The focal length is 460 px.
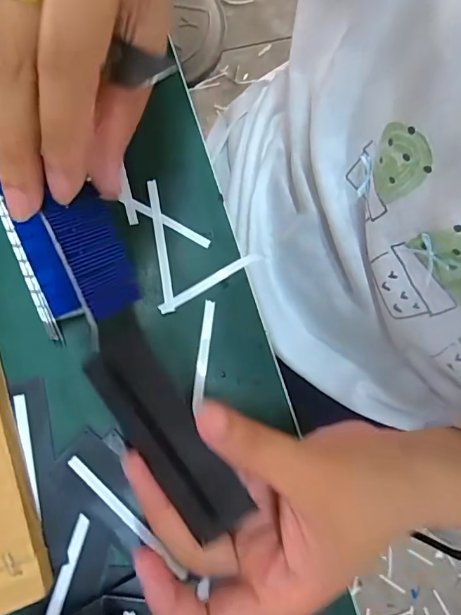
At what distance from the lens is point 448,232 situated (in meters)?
0.239

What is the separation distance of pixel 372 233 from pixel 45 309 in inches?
7.71

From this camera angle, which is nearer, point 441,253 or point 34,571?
point 34,571

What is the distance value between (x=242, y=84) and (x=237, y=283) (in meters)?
1.093

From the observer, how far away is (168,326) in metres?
0.253

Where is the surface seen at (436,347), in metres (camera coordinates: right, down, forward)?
(0.125, 0.024, 0.285)

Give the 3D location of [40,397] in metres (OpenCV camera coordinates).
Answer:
(-0.100, 0.047, 0.239)

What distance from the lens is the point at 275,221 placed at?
1.191 ft

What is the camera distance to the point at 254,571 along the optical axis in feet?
0.622

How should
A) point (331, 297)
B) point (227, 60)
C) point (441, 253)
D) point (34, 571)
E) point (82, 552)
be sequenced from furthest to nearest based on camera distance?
point (227, 60) → point (331, 297) → point (441, 253) → point (82, 552) → point (34, 571)

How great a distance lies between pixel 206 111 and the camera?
1.147m

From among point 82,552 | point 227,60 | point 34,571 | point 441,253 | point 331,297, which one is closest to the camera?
point 34,571

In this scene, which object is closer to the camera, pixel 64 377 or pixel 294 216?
pixel 64 377

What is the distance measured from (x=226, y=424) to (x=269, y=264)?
207mm

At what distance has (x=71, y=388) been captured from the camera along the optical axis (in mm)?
242

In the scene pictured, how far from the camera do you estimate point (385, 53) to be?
22.5 centimetres

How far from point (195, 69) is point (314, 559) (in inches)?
48.95

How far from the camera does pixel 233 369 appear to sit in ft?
0.848

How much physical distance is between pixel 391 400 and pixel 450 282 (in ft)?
0.431

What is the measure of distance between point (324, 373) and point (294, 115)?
19.6cm

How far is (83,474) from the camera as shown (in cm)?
23.1

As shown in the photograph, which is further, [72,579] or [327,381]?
[327,381]

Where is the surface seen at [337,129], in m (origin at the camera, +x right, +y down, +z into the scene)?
(0.066, -0.110, 0.278)
